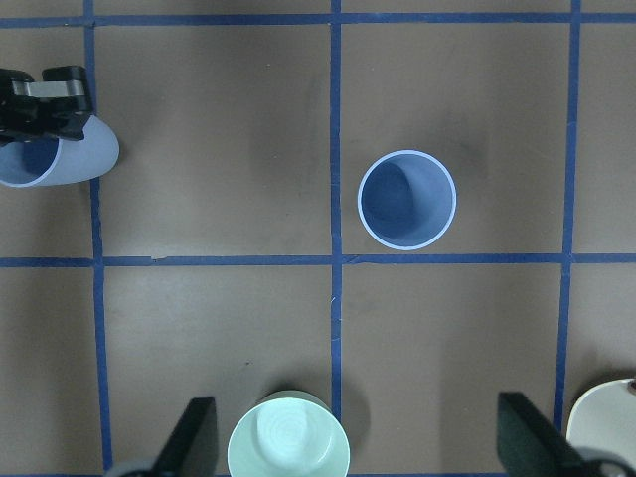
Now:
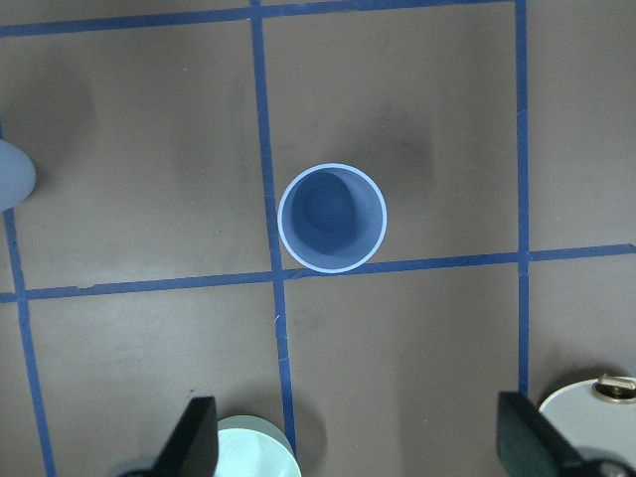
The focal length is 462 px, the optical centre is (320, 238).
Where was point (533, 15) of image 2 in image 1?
[587, 36]
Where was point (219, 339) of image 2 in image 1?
[276, 316]
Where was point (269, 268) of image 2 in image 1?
[330, 252]
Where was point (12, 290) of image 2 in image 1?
[91, 256]
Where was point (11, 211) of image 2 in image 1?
[97, 180]
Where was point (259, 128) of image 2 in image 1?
[331, 122]
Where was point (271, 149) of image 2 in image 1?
[340, 142]
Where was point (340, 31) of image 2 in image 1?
[411, 39]
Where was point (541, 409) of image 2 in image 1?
[576, 405]
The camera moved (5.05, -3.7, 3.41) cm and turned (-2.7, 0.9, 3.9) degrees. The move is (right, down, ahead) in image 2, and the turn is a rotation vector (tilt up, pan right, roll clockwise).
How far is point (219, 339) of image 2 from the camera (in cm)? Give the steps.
Same point in image 1: (276, 316)
Lens distortion: small
Corrected for the turn = (276, 316) rotated by (2.7, -0.9, -3.9) degrees = (274, 297)
Parallax in x = 274 - 219 = 55 px
Pixels from centre = 274 - 320 = -46 px
Depth = (focal length × move right - pixels from centre × move ahead) / parallax = (462 × 5.05 - (-46) × 3.41) / 55 = (2333.1 - (-156.86)) / 55 = 2489.96 / 55 = 45.3 cm
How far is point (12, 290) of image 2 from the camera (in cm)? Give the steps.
Same point in image 1: (91, 256)
Lens distortion: small
Corrected for the turn = (91, 256) rotated by (2.7, -0.9, -3.9) degrees = (83, 250)
Parallax in x = 83 - 12 = 71 px
Pixels from centre = 83 - 320 = -237 px
Depth = (focal length × move right - pixels from centre × move ahead) / parallax = (462 × 5.05 - (-237) × 3.41) / 71 = (2333.1 - (-808.17)) / 71 = 3141.27 / 71 = 44.2 cm
